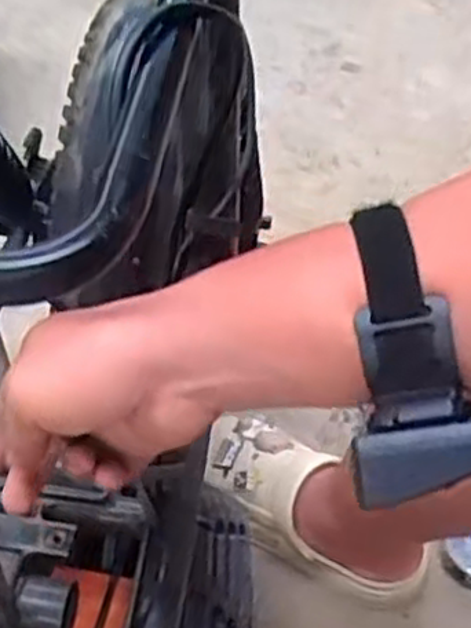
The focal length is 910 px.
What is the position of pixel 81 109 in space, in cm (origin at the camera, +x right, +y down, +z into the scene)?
(-10.9, -14.5, 65.3)

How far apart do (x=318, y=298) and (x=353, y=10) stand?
1173mm

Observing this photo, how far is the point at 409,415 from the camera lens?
0.373m

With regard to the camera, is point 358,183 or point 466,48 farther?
point 466,48

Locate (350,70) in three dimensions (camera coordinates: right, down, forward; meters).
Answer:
(0.167, -0.356, 1.382)

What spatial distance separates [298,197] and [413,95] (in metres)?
0.274

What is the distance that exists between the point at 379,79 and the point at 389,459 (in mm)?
1089

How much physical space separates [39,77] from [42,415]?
1.128 metres

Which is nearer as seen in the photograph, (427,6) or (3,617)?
(3,617)

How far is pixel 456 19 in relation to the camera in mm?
1473

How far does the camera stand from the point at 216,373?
379 mm

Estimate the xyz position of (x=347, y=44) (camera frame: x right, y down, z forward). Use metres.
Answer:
(0.166, -0.400, 1.407)

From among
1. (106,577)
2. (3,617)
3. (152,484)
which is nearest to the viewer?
(3,617)

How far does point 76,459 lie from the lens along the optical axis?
42.8 cm

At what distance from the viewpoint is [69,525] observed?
21.65 inches

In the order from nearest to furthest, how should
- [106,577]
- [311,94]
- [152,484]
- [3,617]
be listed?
[3,617]
[152,484]
[106,577]
[311,94]

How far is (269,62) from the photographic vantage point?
1.382m

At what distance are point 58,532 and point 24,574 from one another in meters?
0.032

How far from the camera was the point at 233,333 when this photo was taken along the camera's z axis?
36.8 cm

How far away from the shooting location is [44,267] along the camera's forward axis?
28.9 centimetres

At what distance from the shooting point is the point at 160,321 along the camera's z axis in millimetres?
369

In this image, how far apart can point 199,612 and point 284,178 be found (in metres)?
0.712

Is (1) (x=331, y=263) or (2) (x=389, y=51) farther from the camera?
(2) (x=389, y=51)
